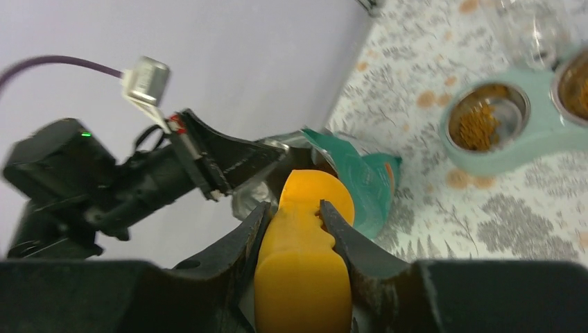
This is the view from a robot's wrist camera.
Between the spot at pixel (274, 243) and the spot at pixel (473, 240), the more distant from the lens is the spot at pixel (473, 240).
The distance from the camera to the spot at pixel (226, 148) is 32.6 centimetres.
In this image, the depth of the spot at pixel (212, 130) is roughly 31.9 centimetres.
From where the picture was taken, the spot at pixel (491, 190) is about 47.4 centimetres away.
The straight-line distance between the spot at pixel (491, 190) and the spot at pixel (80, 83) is 76.7 centimetres.
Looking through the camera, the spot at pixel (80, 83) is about 57.7 centimetres away.
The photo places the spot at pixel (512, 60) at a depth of 47.7 centimetres.
